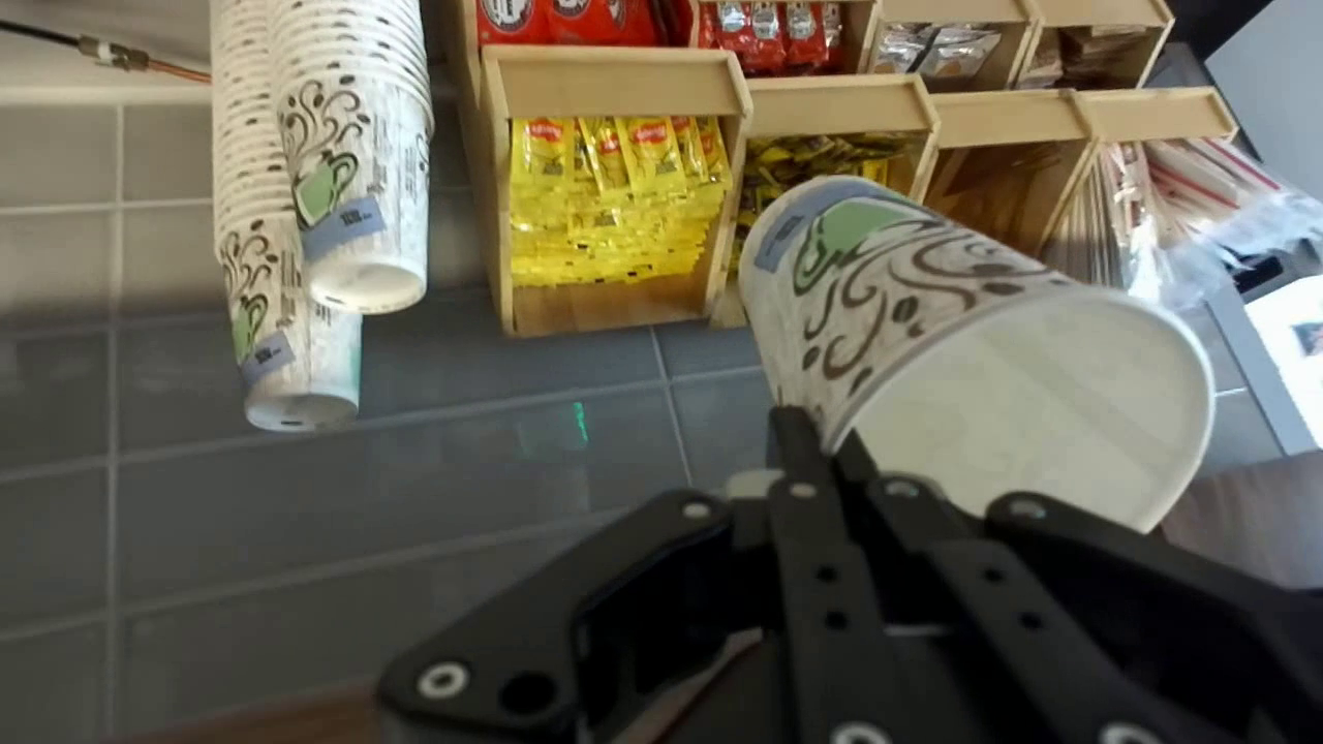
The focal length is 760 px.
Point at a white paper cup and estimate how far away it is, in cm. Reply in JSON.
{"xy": [1013, 380], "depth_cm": 19.0}
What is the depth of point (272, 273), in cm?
43.4
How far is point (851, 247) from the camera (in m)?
0.18
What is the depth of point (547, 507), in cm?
57.7
